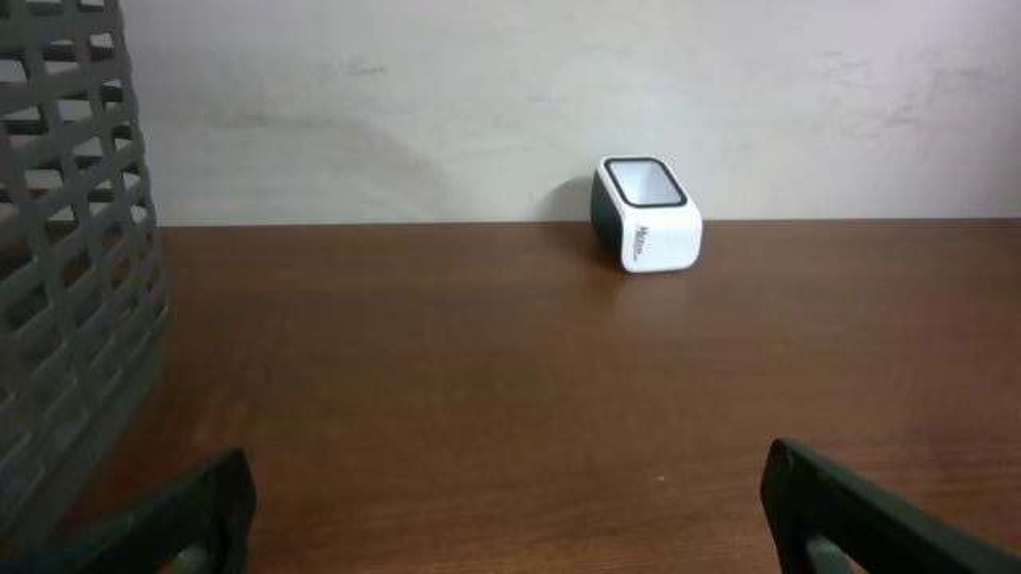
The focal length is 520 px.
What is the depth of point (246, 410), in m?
0.345
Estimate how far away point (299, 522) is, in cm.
27.7
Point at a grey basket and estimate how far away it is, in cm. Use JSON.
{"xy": [98, 281], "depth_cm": 26.7}
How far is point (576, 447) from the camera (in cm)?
33.6
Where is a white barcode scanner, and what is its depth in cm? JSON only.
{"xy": [646, 217], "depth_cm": 51.9}
